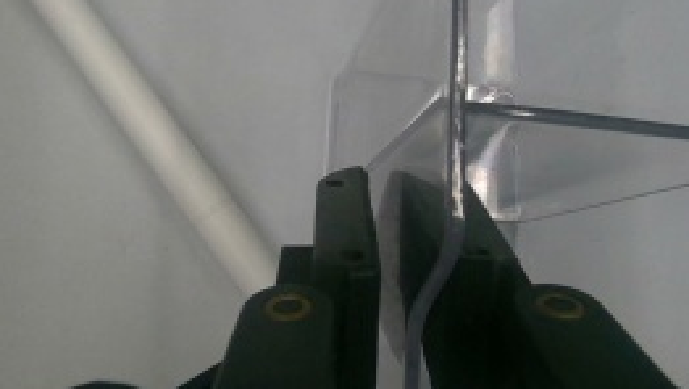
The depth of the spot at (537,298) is 0.074m.
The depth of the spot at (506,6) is 0.193m.
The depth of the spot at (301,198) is 0.168m.
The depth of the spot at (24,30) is 0.157m.
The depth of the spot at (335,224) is 0.086m.
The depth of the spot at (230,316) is 0.159m.
